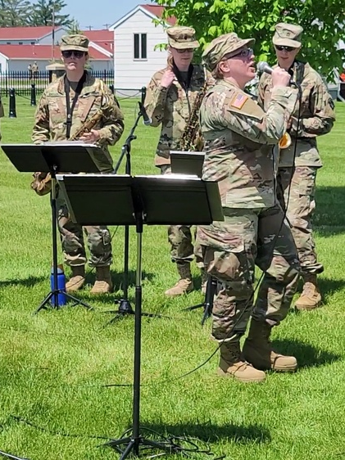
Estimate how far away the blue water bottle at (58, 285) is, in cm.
835.9
